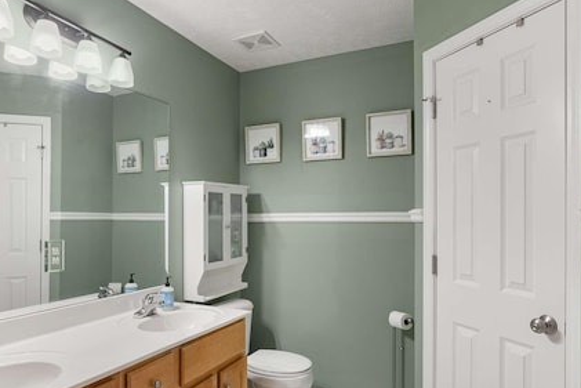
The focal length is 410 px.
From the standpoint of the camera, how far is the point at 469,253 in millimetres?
1912

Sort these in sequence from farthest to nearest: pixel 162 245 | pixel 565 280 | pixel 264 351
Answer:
pixel 264 351, pixel 162 245, pixel 565 280

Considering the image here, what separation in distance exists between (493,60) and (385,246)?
1.34 m

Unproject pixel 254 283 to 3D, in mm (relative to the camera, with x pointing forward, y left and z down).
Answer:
(3128, 291, 710)

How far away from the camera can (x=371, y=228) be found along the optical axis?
9.37 ft

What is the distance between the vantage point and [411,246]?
2.78 metres

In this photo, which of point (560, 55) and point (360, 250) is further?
point (360, 250)

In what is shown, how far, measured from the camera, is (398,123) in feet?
9.27

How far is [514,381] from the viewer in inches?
66.8

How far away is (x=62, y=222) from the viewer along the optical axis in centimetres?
172

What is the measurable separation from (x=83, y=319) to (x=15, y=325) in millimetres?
338

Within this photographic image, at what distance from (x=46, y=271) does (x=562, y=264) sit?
2014 mm

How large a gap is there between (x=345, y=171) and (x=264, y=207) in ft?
2.20

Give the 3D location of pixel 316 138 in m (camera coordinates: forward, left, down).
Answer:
(3.03, -0.17, -0.39)

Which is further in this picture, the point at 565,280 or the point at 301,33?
the point at 301,33

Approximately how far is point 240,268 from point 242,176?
753 mm

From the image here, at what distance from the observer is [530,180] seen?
1.68m

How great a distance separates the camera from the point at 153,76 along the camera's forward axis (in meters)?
2.32

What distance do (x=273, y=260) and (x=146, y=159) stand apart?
1305 mm

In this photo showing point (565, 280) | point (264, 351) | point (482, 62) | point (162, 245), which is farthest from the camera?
point (264, 351)

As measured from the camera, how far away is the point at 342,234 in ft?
9.61

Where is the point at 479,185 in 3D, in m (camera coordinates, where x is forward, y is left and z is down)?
(1.88, -0.81, -0.03)

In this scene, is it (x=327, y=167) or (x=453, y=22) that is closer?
(x=453, y=22)
